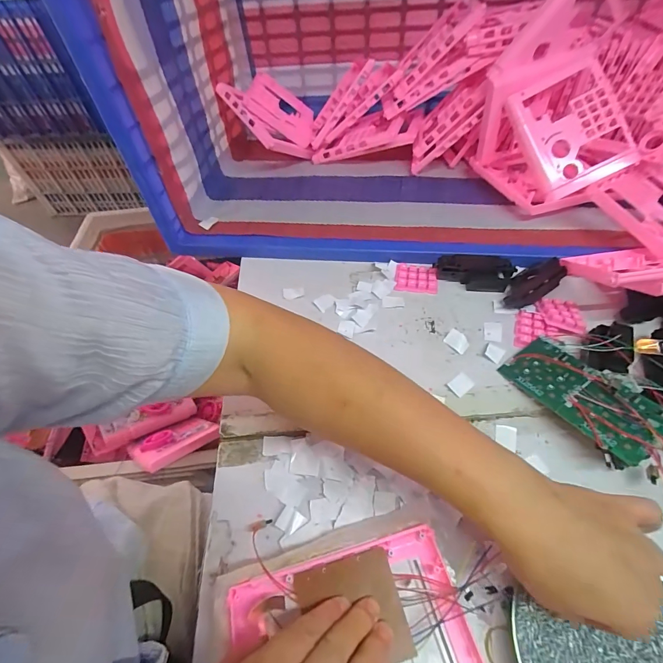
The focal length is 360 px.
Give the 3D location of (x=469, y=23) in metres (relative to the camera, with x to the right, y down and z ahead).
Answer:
(0.208, -0.464, 0.545)

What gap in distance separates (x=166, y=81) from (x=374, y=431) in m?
0.546

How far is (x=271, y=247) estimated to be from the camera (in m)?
0.547

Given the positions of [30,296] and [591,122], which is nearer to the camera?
[30,296]

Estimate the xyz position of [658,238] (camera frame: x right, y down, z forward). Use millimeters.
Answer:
(424, -120, 469)

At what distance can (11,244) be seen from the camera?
189mm

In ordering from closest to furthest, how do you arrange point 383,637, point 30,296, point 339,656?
1. point 30,296
2. point 339,656
3. point 383,637

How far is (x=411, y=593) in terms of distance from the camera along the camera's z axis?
272 millimetres

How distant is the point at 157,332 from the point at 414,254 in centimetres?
39.9

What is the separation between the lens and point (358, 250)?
0.533 meters

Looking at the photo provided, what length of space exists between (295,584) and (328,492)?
3.33 inches

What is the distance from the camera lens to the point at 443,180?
63.3cm

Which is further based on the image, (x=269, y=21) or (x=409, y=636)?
(x=269, y=21)

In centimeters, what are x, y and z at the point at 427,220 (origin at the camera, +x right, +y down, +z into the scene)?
(15.0, -17.3, 56.2)

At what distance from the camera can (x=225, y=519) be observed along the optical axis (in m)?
0.340

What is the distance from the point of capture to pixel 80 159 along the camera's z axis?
163.1 cm

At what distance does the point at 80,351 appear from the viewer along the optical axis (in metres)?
0.194

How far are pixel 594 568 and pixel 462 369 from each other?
0.226 metres

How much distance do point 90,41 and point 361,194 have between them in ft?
1.284

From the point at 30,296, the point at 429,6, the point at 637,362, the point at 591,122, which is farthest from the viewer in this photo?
the point at 429,6

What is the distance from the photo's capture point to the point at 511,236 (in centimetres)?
52.8

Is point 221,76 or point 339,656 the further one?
point 221,76

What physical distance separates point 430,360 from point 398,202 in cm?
29.7
